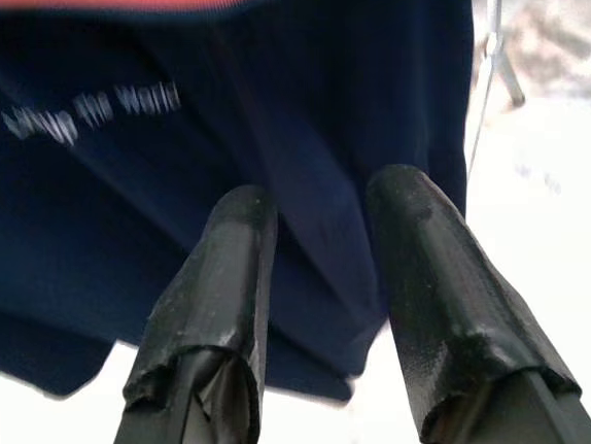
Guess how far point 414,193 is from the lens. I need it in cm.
I'd estimate 7.8 cm.

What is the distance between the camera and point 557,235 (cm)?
I'd estimate 85.2 cm.

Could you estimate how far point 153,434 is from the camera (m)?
About 0.064 m from the camera.

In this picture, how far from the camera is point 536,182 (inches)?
It's 37.0 in away.

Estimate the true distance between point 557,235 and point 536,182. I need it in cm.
It comes to 14.6 cm.

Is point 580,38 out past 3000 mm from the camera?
no

